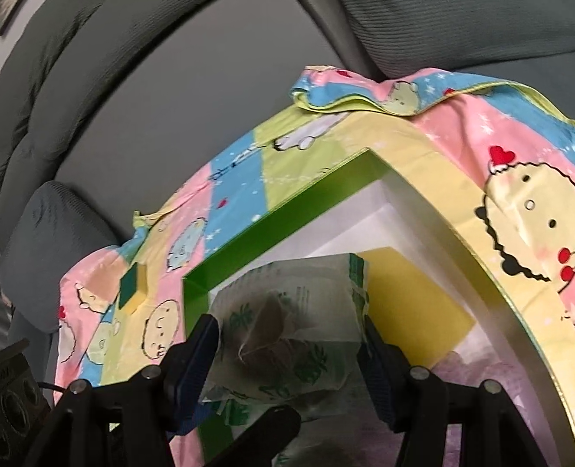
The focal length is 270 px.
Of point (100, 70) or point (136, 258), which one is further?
point (136, 258)

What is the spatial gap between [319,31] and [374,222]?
1.430 ft

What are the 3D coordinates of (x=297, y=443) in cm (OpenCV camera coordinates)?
(0.6, 12.7, 12.5)

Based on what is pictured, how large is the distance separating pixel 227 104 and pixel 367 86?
28.3 cm

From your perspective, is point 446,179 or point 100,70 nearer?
point 446,179

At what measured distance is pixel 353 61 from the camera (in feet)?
1.494

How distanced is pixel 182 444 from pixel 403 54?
60.5 centimetres

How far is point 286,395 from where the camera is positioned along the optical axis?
10.0 cm

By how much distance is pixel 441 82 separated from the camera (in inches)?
10.45

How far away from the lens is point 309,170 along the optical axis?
345 mm

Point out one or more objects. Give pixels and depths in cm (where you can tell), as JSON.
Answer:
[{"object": "green-and-yellow sponge", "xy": [132, 287], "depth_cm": 41.8}, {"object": "yellow sponge", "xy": [414, 298]}]

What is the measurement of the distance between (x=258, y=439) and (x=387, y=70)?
506 mm

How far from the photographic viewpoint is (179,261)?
41.5cm

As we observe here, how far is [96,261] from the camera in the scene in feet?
1.675

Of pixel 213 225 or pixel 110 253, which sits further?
pixel 110 253

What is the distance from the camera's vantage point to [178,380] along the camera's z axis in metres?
0.068

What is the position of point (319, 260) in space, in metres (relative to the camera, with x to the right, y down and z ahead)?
(0.014, 0.012, 0.115)

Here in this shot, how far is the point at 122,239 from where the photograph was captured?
683 millimetres
